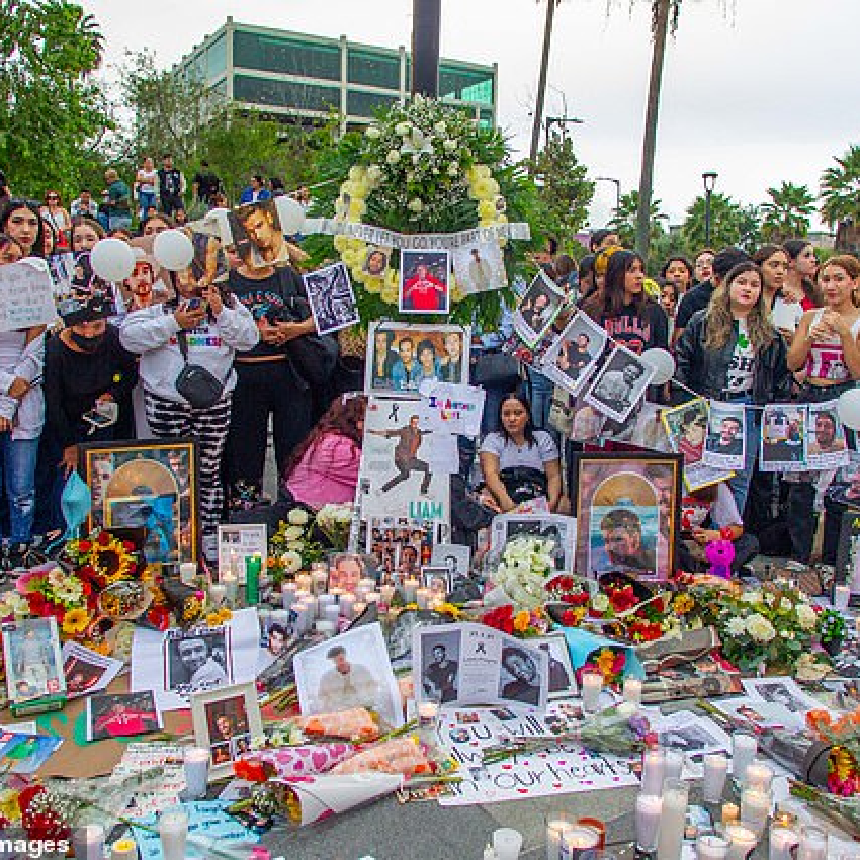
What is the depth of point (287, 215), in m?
5.21
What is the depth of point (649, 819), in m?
2.60
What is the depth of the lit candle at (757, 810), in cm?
270.7
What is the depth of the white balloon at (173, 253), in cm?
478.1
